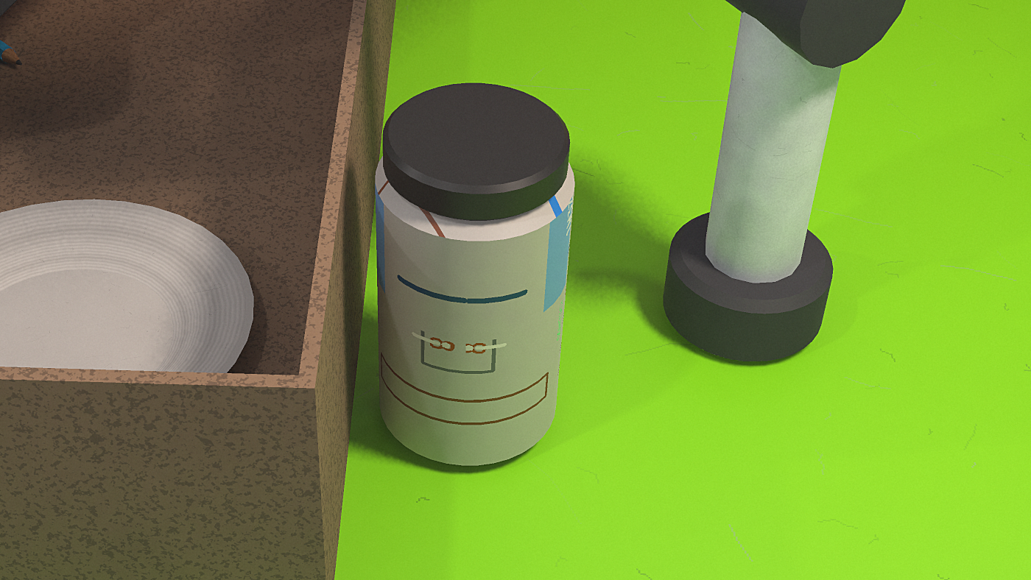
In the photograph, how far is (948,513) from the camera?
60.7 centimetres

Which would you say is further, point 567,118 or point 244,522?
point 567,118

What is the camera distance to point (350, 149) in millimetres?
586

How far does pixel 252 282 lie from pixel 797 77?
0.25 metres

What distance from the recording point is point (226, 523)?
0.52 metres

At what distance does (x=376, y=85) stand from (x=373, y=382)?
6.07 inches

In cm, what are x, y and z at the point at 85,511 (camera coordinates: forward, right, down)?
(51.1, -14.0, 7.2)

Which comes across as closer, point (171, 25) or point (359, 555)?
point (359, 555)

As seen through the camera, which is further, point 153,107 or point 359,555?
point 153,107

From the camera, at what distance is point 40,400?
478 mm

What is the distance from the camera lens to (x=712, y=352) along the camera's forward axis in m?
0.66

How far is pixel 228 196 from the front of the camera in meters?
0.73

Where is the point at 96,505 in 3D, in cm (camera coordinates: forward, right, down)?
(50.9, -13.6, 7.0)

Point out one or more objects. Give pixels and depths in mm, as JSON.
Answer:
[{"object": "jar", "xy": [471, 271], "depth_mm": 542}]

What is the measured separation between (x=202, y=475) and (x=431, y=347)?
4.14 inches

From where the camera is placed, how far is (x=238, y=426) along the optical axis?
0.48m

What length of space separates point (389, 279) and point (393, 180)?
4.3 cm

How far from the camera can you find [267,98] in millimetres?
793
